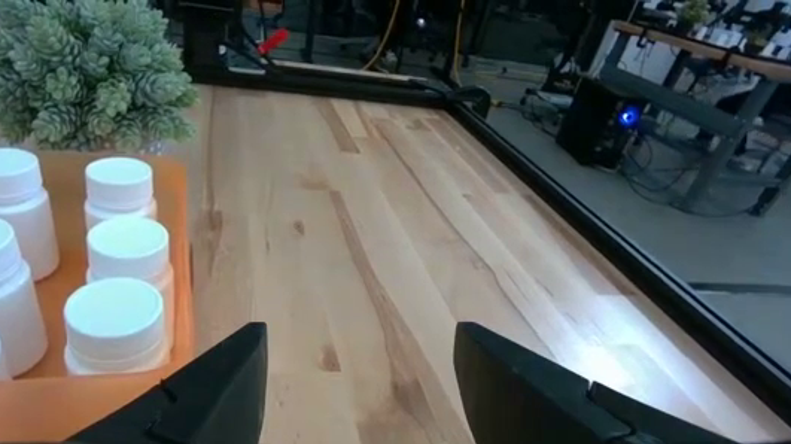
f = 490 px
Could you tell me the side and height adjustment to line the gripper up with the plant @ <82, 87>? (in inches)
Jog 6.6 inches left and 2.2 inches up.
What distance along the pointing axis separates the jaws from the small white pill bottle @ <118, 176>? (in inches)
5.6 inches more.
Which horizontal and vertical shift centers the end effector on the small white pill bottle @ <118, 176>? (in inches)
About 4.4 inches left and 0.5 inches up.
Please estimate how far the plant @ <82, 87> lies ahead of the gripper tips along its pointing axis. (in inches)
The plant @ <82, 87> is 9.4 inches ahead.
